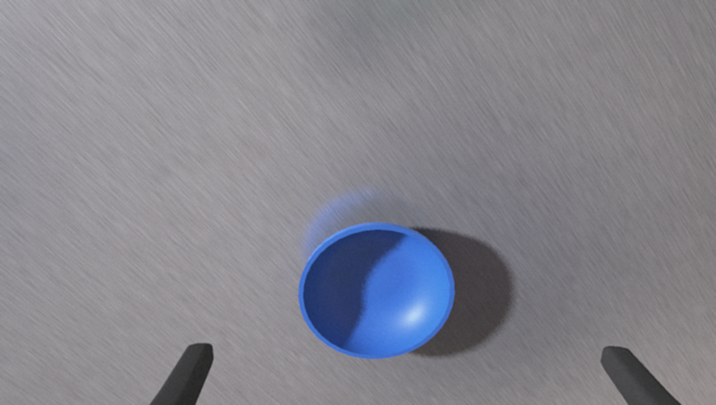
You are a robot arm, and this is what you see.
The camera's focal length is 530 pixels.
As for the surface at x=574, y=44 and the surface at x=362, y=371, the farther away is the surface at x=362, y=371.
As for the surface at x=133, y=58 and the surface at x=24, y=312, the farther away is the surface at x=24, y=312.
As for the surface at x=548, y=228 and the surface at x=327, y=27, the farther away is the surface at x=548, y=228.
The estimated depth of the bowl at x=376, y=290 from the camera is 35 cm.
